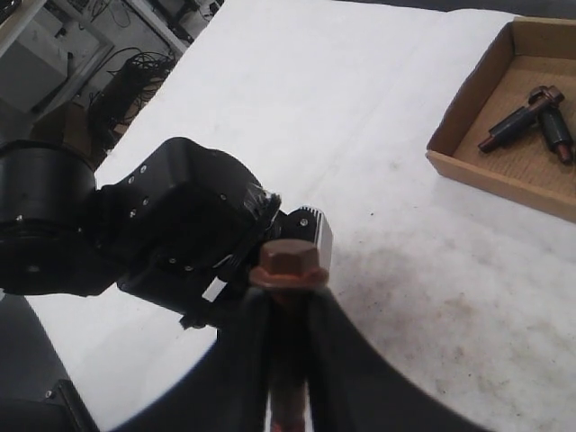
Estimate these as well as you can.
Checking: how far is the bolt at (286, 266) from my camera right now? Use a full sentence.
From the lens, the bolt at (286, 266) is about 103 mm away.
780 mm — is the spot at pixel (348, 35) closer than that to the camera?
Yes.
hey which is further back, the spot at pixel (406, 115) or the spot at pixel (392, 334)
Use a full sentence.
Of the spot at pixel (406, 115) and the spot at pixel (392, 334), the one sitting further away is the spot at pixel (406, 115).
